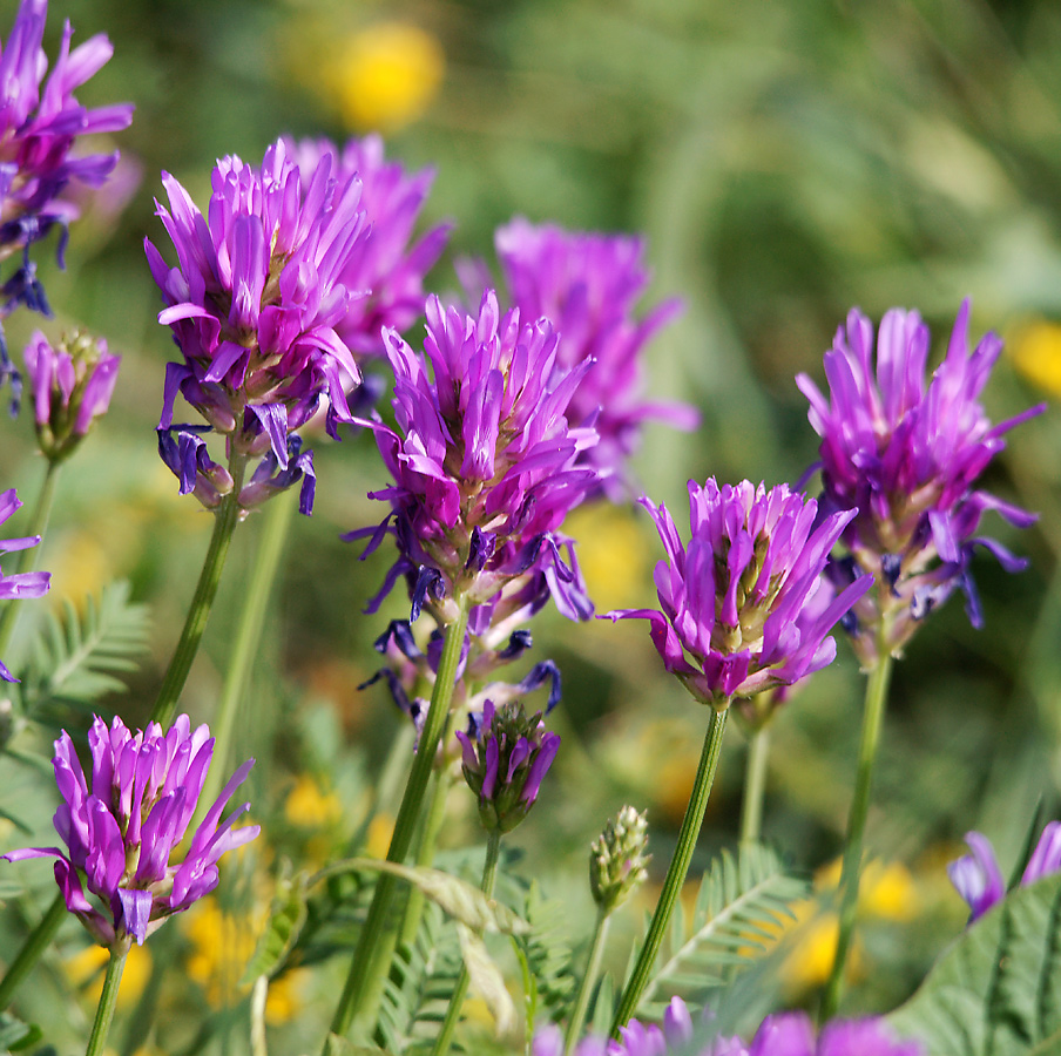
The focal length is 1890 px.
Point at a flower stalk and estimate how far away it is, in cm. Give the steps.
Position in the image: (675, 868)
Endpoints: (616, 1035), (727, 702)
Apparent size = √((727 - 616)² + (1035 - 702)²) = 351 px
Real size ≈ 4.2 cm
Distance from the camera = focal length × real size / apparent size = 1890 × 4.2 / 351 = 22.6 cm
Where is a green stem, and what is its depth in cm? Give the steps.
Position in the image: (401, 836)
Endpoints: (342, 1036), (465, 600)
Apparent size = √((465 - 342)² + (1036 - 600)²) = 453 px
Real size ≈ 5.6 cm
Distance from the camera = focal length × real size / apparent size = 1890 × 5.6 / 453 = 23.4 cm
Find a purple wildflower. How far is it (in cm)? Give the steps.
Position in the image: (259, 298)
Endpoints: (250, 455), (276, 143)
Apparent size = √((276 - 250)² + (455 - 143)²) = 313 px
Real size ≈ 3.8 cm
Distance from the camera = focal length × real size / apparent size = 1890 × 3.8 / 313 = 22.9 cm
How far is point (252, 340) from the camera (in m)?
0.23
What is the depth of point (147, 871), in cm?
21.7
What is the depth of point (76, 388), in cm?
26.8
